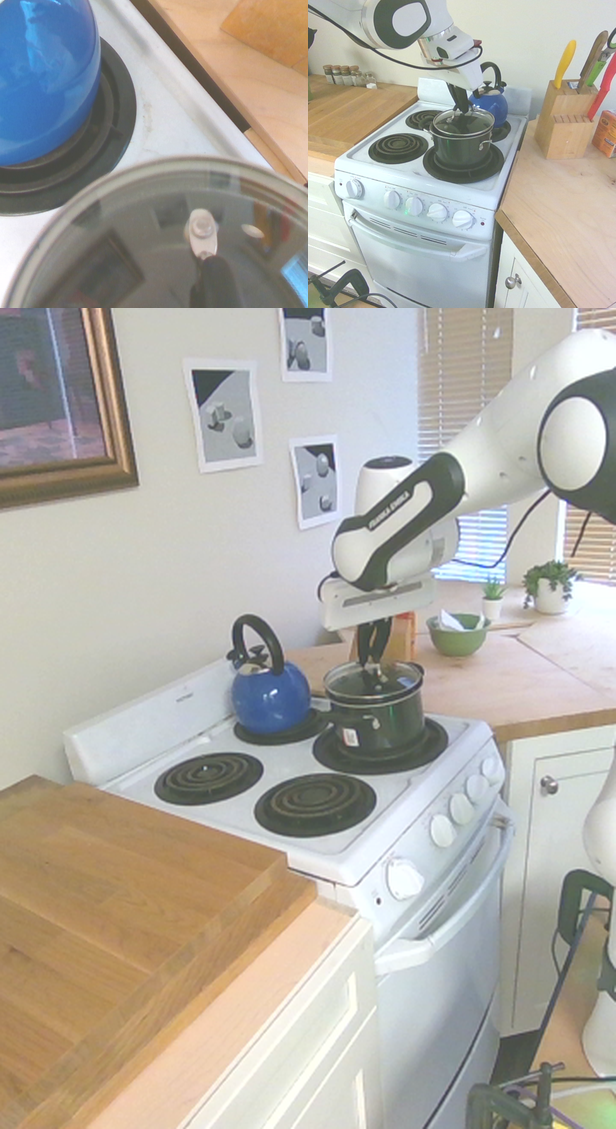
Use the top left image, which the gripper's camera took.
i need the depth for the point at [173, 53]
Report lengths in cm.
36.7 cm

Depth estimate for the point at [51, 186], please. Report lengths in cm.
30.6 cm

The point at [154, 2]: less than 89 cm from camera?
Yes

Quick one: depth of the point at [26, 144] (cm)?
27.2 cm

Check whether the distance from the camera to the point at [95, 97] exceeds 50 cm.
No

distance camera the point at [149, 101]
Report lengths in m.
0.355 m

